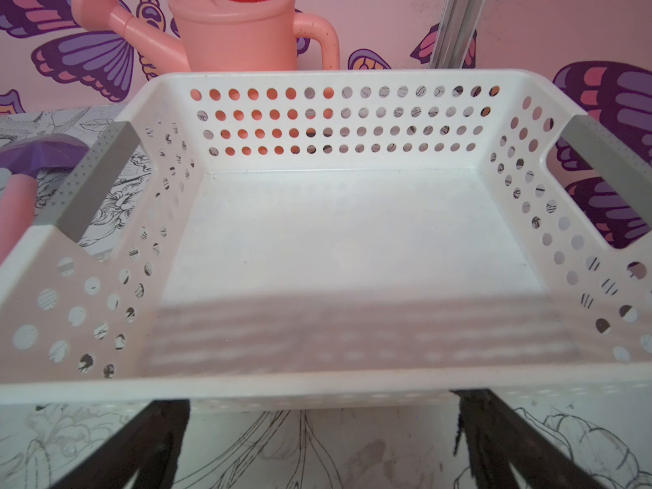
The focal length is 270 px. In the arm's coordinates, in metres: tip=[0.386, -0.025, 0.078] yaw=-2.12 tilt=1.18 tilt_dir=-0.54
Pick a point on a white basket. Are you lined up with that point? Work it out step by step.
White basket: at (359, 276)
Where the gripper would land if lowered straight down: (325, 396)
Offset right in the image ≈ 0.023 m
Offset up in the image ≈ 0.087 m
Image right, in the arm's axes = (cos(yaw), sin(yaw)) = (cos(-2.12), sin(-2.12)) = (-0.522, -0.853)
Image up, in the arm's axes = (-sin(yaw), cos(yaw)) = (0.853, -0.522)
Move = offset right × image right + offset up × image up = 0.023 × (-0.522, -0.853) + 0.087 × (0.853, -0.522) = (0.062, -0.065) m
Target = tip + move = (0.386, -0.025) + (0.062, -0.065) = (0.448, -0.090) m
Distance to move = √(0.062² + (-0.065)²) = 0.090 m
Lined up (within 0.02 m)? 0.090 ≥ 0.02, so no
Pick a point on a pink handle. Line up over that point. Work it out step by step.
Pink handle: at (14, 212)
Where the gripper would land if lowered straight down: (325, 396)
Offset right in the image ≈ -0.233 m
Offset up in the image ≈ 0.120 m
Image right, in the arm's axes = (cos(yaw), sin(yaw)) = (cos(-2.12), sin(-2.12)) = (-0.522, -0.853)
Image up, in the arm's axes = (-sin(yaw), cos(yaw)) = (0.853, -0.522)
Move = offset right × image right + offset up × image up = -0.233 × (-0.522, -0.853) + 0.120 × (0.853, -0.522) = (0.224, 0.136) m
Target = tip + move = (0.386, -0.025) + (0.224, 0.136) = (0.610, 0.111) m
Distance to move = √(0.224² + 0.136²) = 0.262 m
Lined up to begin with (within 0.02 m)? 0.262 ≥ 0.02, so no
